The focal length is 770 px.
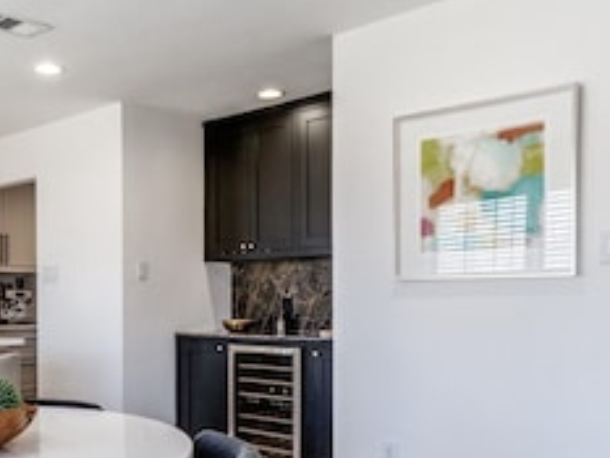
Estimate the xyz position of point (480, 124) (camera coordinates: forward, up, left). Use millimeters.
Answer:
(3275, 392, -646)

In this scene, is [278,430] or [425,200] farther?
[278,430]

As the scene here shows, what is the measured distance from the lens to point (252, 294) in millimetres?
5409

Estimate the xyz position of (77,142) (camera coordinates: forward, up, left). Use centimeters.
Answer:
(488, 57, 149)

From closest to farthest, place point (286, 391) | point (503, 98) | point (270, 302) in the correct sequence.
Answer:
point (503, 98) < point (286, 391) < point (270, 302)

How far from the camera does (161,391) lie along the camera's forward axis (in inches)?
188

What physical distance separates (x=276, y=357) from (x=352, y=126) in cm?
151

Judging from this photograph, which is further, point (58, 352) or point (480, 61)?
point (58, 352)

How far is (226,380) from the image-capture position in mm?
4674

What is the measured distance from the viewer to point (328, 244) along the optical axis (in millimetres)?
4718

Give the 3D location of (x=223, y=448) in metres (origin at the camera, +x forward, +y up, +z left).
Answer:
(1.87, -0.55, 0.20)

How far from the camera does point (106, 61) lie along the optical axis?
3.82 metres

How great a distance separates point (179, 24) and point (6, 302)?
10.9 ft

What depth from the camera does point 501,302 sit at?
3.18 metres

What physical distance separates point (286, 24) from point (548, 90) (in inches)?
43.1

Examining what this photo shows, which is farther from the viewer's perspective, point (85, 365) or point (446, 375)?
point (85, 365)

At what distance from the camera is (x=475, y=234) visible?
325 cm

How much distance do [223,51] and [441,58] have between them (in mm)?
1041

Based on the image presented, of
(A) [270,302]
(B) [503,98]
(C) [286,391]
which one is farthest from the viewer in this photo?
(A) [270,302]

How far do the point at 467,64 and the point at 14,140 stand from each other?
336 centimetres

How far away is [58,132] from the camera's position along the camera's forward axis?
5011mm

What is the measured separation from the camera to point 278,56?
3.96 meters

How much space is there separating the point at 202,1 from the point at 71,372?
2.68m
